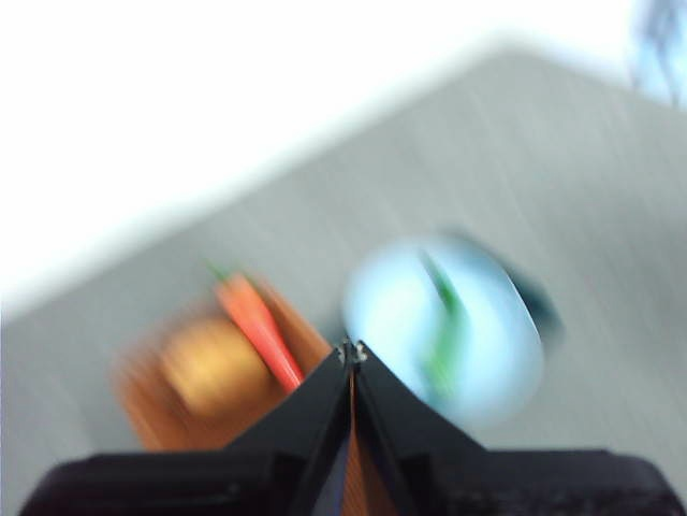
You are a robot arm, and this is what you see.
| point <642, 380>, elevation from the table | 0.0 centimeters |
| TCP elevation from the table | 38.6 centimeters |
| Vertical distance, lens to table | 50.4 centimeters |
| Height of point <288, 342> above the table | 4.1 centimeters |
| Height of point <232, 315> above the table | 6.8 centimeters |
